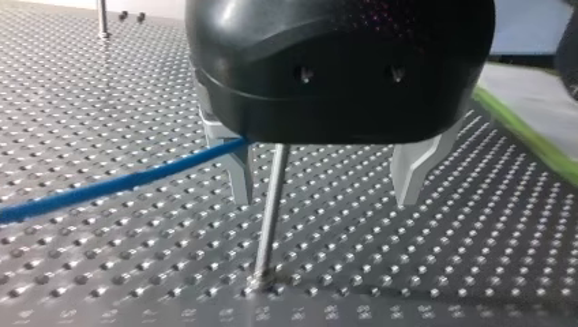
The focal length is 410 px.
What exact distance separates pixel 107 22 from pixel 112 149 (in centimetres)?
41.7

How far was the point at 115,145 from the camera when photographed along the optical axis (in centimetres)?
35.6

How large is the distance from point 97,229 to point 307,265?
0.450 feet

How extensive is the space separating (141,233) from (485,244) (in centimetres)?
25.1

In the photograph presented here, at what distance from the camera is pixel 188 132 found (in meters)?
0.396

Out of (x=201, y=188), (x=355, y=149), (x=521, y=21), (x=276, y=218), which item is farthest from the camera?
(x=521, y=21)

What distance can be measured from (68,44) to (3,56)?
8.9 centimetres

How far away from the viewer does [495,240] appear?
1.062ft

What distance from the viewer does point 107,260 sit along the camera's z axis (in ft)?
0.808

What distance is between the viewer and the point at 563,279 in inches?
11.67

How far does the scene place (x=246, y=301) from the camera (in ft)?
0.776

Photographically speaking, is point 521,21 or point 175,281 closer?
point 175,281

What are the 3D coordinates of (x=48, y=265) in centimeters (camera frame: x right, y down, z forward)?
(-14.0, 5.1, 23.7)

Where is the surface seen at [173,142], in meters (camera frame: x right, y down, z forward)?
(-0.109, -0.031, 0.376)

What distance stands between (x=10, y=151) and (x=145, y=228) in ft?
0.476

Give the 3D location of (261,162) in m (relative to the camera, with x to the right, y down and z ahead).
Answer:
(-0.029, -0.012, 0.369)

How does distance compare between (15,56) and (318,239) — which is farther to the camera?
(15,56)

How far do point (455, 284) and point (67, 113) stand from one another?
36.8 centimetres

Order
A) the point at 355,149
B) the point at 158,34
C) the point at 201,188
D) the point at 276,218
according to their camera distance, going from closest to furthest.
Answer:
1. the point at 276,218
2. the point at 201,188
3. the point at 355,149
4. the point at 158,34

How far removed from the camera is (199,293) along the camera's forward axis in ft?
0.774

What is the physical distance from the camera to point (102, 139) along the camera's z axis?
362 millimetres

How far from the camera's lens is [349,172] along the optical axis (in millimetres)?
379

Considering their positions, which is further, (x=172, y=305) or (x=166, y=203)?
(x=166, y=203)
